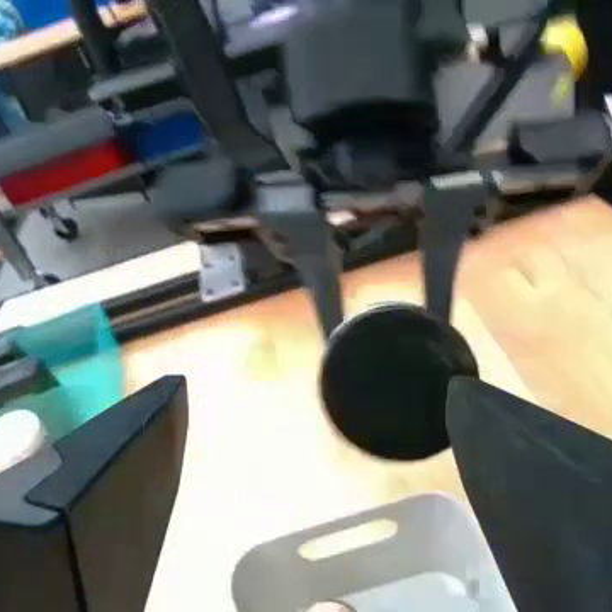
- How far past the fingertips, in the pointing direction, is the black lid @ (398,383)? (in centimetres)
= 6.8
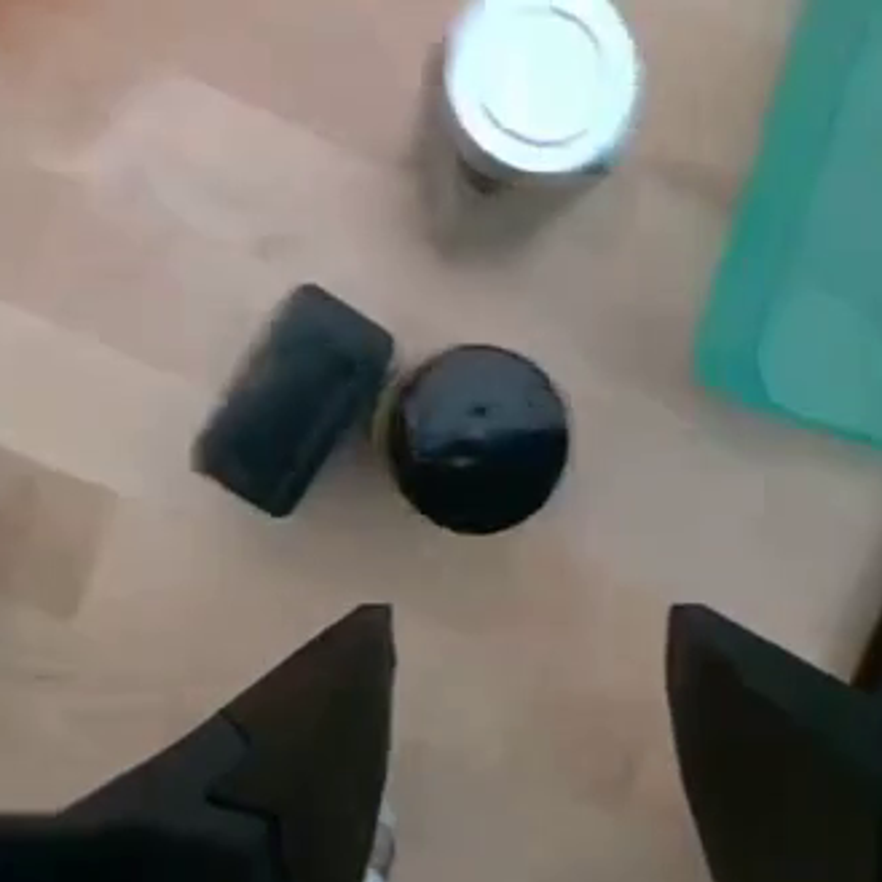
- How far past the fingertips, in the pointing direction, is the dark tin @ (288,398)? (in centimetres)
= 12.0
